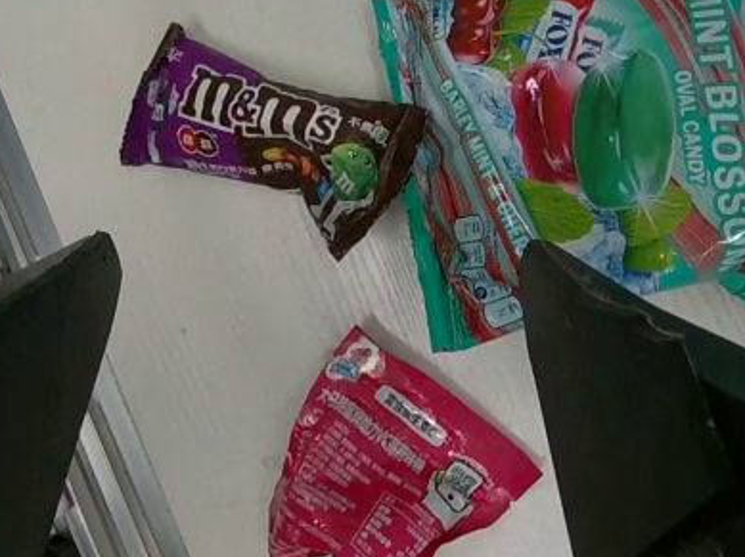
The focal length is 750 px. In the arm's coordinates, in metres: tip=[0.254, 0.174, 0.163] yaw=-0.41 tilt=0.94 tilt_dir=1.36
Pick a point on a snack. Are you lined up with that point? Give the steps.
Snack: pixel (209, 115)
Going straight down, the gripper lands at: (420, 229)
Error right in the picture ≈ -0.083 m
Error up in the picture ≈ 0.041 m
Picture right, in the arm's axes = (cos(yaw), sin(yaw)) = (cos(-0.41), sin(-0.41)) = (0.917, -0.399)
Picture up, in the arm's axes = (-sin(yaw), cos(yaw)) = (0.399, 0.917)
Move = error right × picture right + error up × picture up = -0.083 × (0.917, -0.399) + 0.041 × (0.399, 0.917) = (-0.060, 0.071) m
Target = tip + move = (0.254, 0.174) + (-0.060, 0.071) = (0.194, 0.245) m
Length of the move = √((-0.060)² + 0.071²) = 0.093 m
Lined up (within 0.02 m)? 0.093 ≥ 0.02, so no
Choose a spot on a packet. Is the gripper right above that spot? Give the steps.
Packet: pixel (669, 123)
Going straight down, the gripper lands at: (420, 229)
Error right in the picture ≈ 0.079 m
Error up in the picture ≈ 0.034 m
Picture right, in the arm's axes = (cos(yaw), sin(yaw)) = (cos(-0.41), sin(-0.41)) = (0.917, -0.399)
Picture up, in the arm's axes = (-sin(yaw), cos(yaw)) = (0.399, 0.917)
Move = error right × picture right + error up × picture up = 0.079 × (0.917, -0.399) + 0.034 × (0.399, 0.917) = (0.086, 0.000) m
Target = tip + move = (0.254, 0.174) + (0.086, 0.000) = (0.340, 0.174) m
Length of the move = √(0.086² + 0.000²) = 0.086 m
Lined up (within 0.02 m)? 0.086 ≥ 0.02, so no
